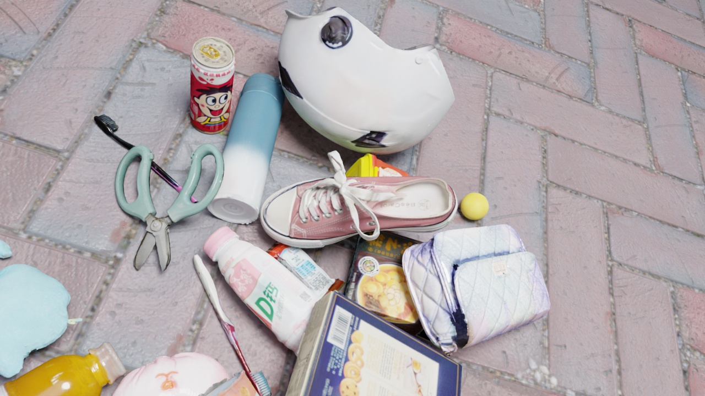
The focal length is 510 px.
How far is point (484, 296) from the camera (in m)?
0.586
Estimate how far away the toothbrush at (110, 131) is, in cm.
65.1
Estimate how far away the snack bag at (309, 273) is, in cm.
62.8
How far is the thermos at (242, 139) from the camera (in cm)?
67.7
